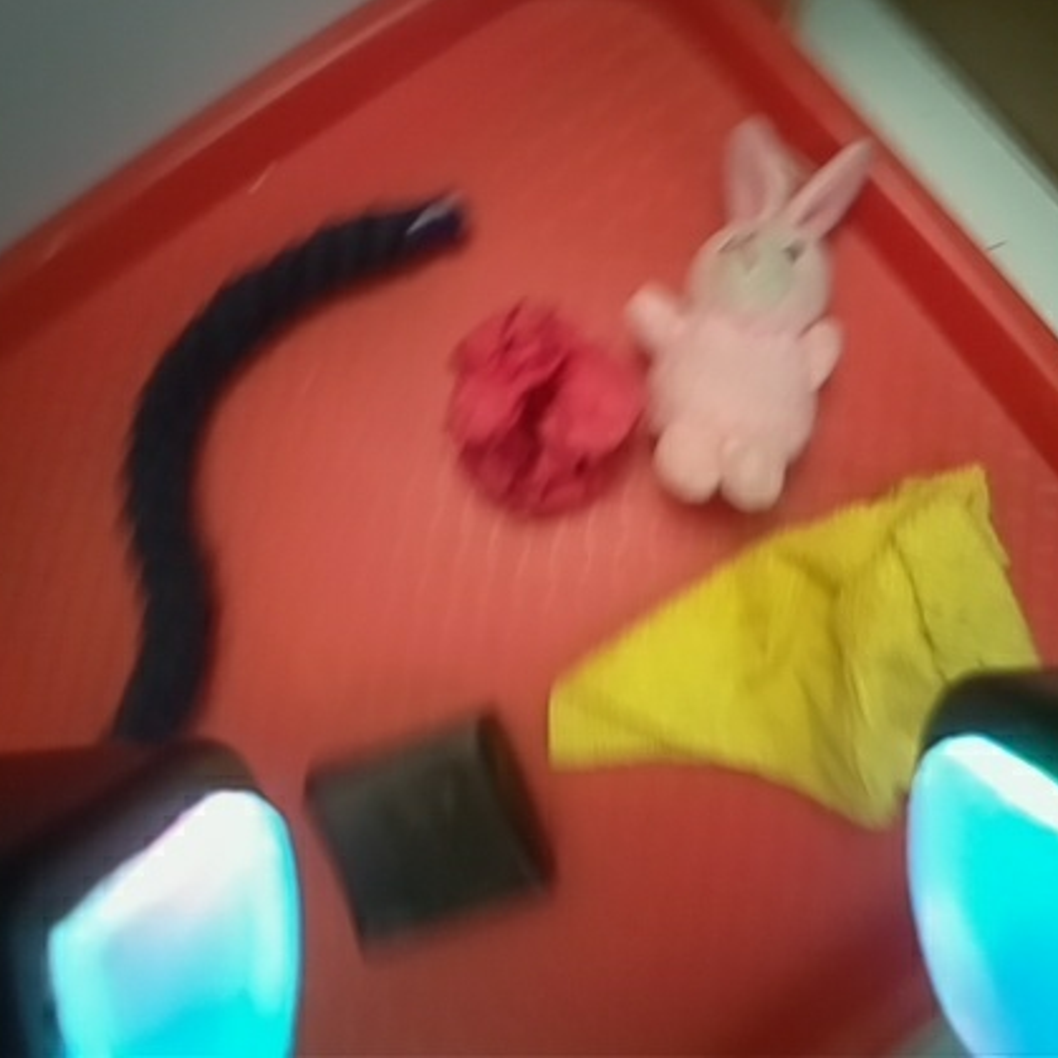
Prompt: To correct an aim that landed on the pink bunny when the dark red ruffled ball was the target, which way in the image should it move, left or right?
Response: left

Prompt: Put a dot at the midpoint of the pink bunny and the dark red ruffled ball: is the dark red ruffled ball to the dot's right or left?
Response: left

